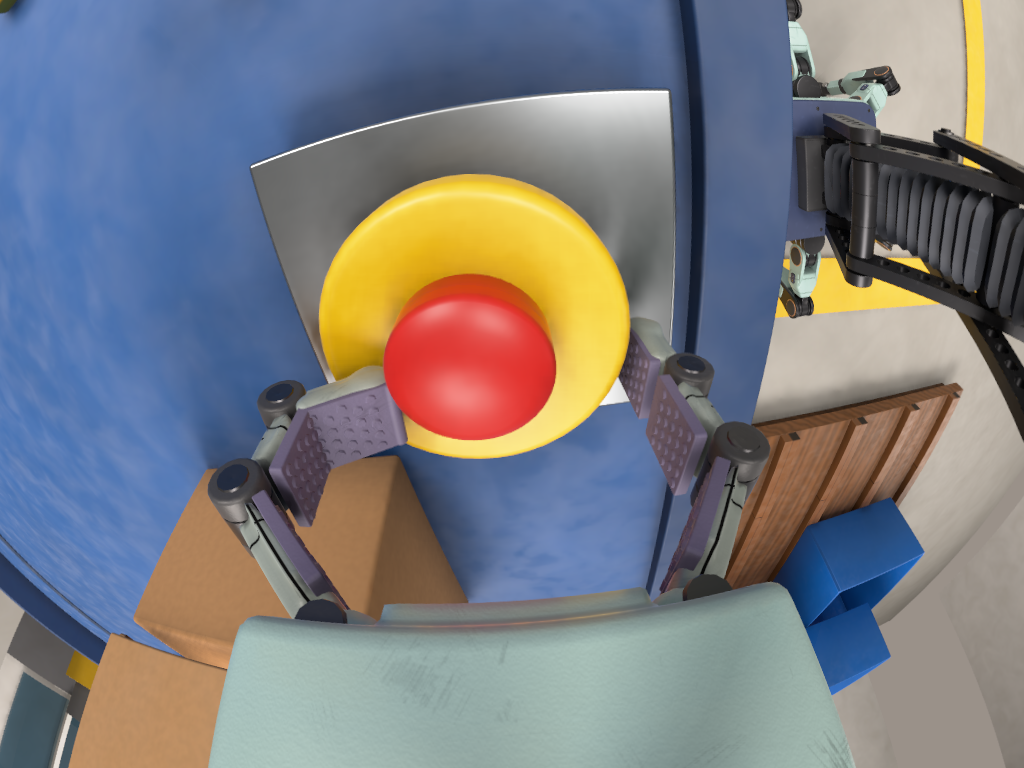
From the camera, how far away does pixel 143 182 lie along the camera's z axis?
0.477 ft

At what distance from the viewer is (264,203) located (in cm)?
13.1

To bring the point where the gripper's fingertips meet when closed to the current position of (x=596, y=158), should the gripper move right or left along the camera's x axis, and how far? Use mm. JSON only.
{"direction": "right", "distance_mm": 33}

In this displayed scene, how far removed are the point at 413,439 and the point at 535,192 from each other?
8.4cm

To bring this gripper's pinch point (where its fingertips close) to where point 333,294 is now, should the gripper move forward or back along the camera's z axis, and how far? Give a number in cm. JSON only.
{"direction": "back", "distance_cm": 3.3}

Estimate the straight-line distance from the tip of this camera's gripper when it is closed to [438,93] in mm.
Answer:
110

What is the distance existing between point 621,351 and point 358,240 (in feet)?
0.25

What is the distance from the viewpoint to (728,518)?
0.08 m

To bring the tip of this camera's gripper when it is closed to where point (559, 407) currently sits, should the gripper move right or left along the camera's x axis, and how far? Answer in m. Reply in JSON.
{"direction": "right", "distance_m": 0.020}

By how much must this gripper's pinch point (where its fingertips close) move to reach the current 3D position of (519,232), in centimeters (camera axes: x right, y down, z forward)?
(0.7, -3.0, -4.0)

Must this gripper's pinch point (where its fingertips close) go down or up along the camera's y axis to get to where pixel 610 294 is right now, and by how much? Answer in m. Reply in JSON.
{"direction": "up", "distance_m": 0.017}

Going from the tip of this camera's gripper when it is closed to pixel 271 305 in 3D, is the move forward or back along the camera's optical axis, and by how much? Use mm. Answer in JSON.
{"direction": "forward", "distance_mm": 52}

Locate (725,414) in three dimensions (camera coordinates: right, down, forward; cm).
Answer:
(11.9, 1.7, 22.2)

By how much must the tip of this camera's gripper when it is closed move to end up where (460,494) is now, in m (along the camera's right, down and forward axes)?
(-0.028, 0.078, 0.135)

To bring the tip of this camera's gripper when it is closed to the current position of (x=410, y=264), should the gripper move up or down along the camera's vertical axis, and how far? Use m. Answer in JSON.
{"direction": "up", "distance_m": 0.024}

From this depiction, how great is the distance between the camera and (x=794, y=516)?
1.64 metres

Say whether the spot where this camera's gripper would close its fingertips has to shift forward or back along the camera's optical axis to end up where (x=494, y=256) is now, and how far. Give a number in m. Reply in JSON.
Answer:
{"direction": "back", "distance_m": 0.037}

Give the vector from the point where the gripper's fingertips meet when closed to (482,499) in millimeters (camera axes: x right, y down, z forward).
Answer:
(-14, 82, 138)

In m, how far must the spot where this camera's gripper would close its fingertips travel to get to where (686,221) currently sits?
0.11

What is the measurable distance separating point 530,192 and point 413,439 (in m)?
0.08
